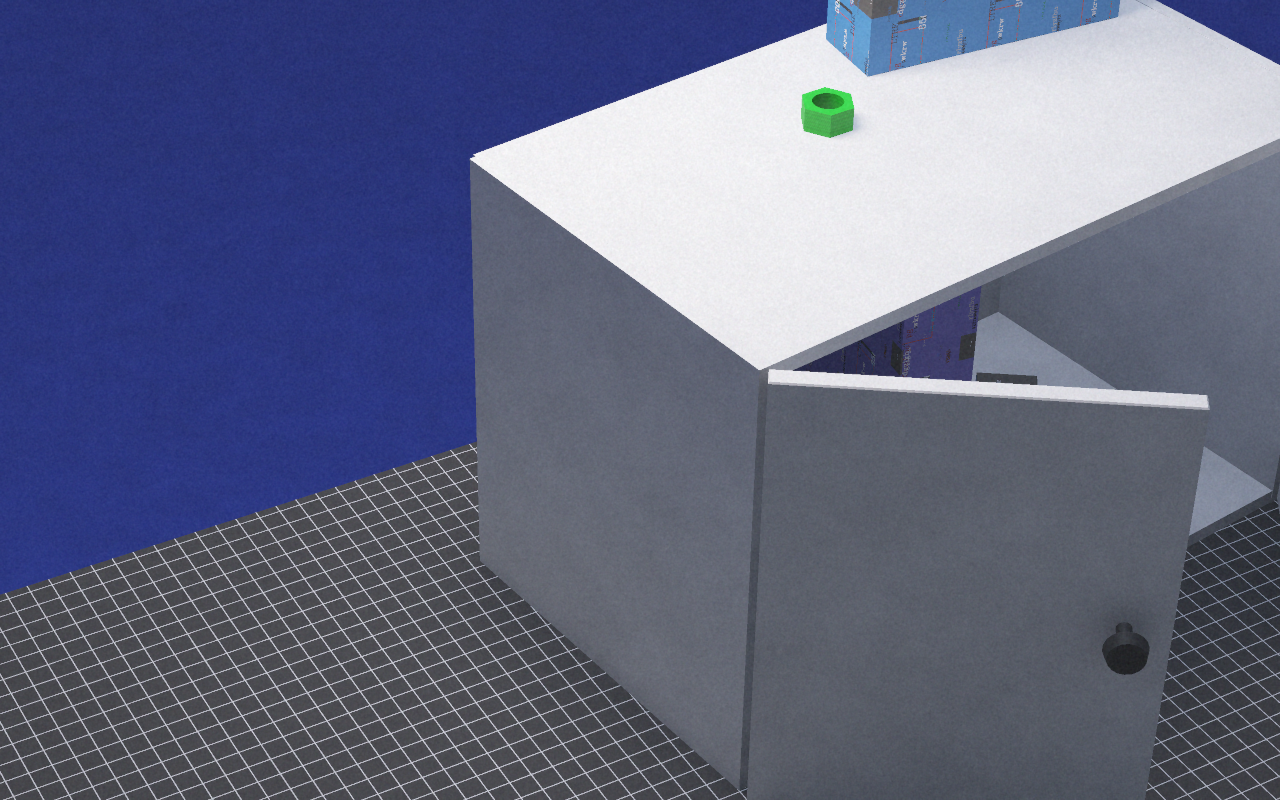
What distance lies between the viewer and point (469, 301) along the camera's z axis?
3.86 metres

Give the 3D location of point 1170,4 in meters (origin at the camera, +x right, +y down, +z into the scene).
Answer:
(0.879, -0.655, 4.603)

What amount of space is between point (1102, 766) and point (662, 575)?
298mm

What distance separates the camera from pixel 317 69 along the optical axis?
4.38m

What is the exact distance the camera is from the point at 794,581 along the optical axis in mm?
1657

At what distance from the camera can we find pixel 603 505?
1.79 m

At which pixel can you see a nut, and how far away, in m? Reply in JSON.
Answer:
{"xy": [827, 112], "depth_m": 1.787}

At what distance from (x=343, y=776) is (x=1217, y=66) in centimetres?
75.1

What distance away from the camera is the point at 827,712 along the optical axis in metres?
1.72

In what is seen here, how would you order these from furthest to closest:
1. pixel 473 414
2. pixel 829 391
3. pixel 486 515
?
1. pixel 473 414
2. pixel 486 515
3. pixel 829 391

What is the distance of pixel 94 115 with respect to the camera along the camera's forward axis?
426.0cm

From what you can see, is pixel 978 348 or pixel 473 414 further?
pixel 473 414

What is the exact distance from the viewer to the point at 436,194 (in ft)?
13.41

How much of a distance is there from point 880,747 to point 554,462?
0.28m

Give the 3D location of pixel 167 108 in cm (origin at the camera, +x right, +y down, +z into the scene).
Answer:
(-72.8, -44.9, 428.0)

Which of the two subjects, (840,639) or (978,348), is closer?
(840,639)

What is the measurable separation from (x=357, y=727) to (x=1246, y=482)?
0.68 meters

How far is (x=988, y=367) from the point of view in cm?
214.1
